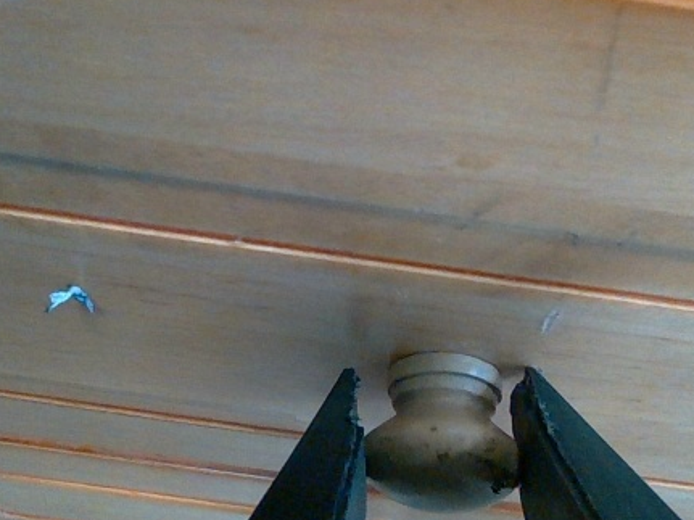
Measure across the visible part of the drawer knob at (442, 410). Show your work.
Real span ≈ 2.2 cm
Edge pixels: (442, 351), (442, 511)
Span in the image = 511 − 351 = 160 px
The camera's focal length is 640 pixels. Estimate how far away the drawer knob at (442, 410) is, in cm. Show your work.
Distance = focal length × real span ÷ span in the image = 640 × 2.2 ÷ 160 = 8.8 cm
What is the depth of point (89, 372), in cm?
11.3
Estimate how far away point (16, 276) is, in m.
0.08
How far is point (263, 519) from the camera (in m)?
0.07
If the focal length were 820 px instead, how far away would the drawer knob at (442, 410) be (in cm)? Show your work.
Distance = focal length × real span ÷ span in the image = 820 × 2.2 ÷ 160 = 11.3 cm
